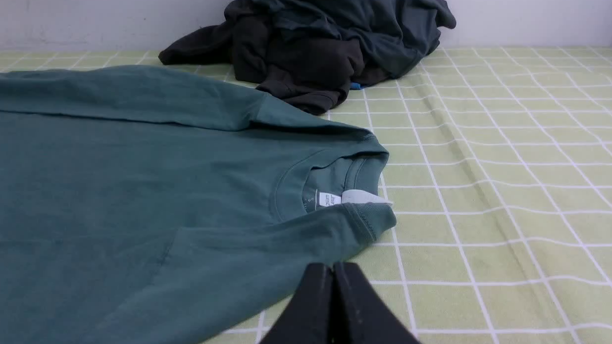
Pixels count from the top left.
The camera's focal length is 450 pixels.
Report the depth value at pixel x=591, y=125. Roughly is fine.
Approximately 20 inches.
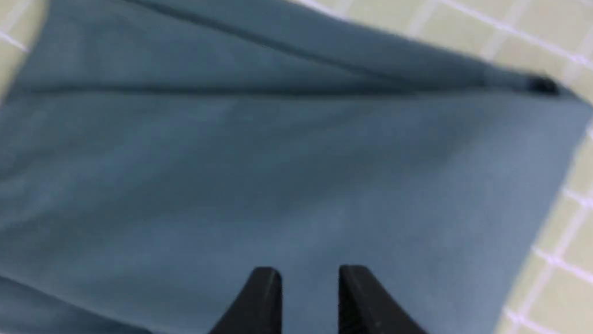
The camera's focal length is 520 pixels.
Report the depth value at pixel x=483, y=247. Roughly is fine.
Approximately 11 inches.
